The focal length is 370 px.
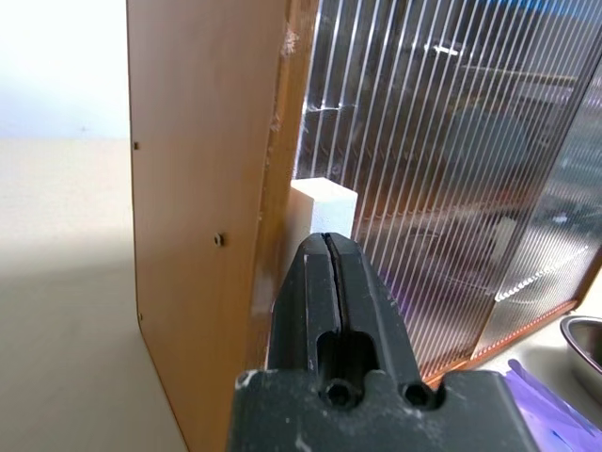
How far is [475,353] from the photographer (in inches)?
9.89

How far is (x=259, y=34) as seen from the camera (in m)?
0.09

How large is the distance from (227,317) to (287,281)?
0.169 feet

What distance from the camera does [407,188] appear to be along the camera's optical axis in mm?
154

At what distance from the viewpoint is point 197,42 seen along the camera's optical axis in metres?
0.12

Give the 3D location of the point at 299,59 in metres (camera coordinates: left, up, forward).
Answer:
(0.000, 0.041, 0.089)

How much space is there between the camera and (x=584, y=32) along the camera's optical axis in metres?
0.17

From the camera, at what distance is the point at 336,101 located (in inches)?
4.52

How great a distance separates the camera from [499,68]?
15.2cm

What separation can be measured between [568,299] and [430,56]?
0.32 meters

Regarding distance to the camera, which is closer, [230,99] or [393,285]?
[230,99]

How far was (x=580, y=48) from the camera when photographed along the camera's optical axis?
17.3cm

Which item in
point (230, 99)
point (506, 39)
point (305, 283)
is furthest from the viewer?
point (506, 39)

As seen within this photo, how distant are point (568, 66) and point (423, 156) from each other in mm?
97

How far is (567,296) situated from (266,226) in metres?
0.34

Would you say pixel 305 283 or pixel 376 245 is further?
pixel 376 245

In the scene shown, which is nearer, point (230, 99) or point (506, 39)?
point (230, 99)

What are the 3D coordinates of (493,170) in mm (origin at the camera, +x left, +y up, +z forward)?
(-96, 28, 180)

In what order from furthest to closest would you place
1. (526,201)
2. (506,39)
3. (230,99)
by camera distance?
(526,201) → (506,39) → (230,99)

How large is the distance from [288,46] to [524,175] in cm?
16.5

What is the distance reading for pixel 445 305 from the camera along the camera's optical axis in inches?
8.14

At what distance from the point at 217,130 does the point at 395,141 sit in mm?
67

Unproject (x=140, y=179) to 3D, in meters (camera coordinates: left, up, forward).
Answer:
(0.090, 0.027, 0.206)
